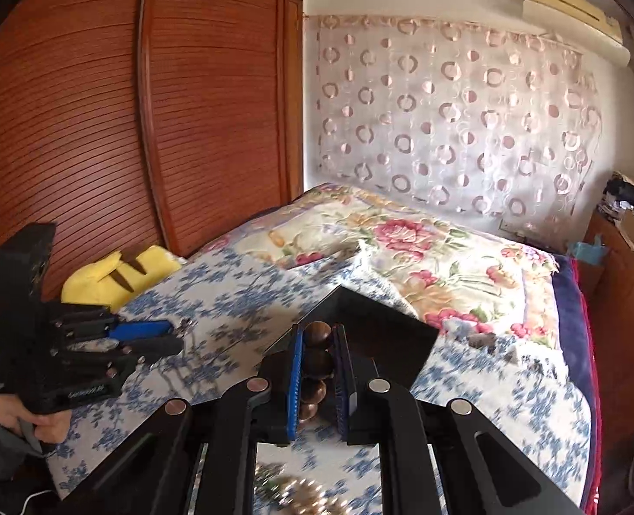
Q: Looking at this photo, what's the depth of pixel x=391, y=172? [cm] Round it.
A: 199
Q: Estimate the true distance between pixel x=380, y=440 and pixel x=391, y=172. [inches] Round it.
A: 84
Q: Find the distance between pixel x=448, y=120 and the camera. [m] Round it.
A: 1.55
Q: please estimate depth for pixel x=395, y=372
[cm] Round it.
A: 26
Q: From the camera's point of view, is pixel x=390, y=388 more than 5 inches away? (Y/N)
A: N.
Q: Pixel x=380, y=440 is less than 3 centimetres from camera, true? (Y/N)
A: N.
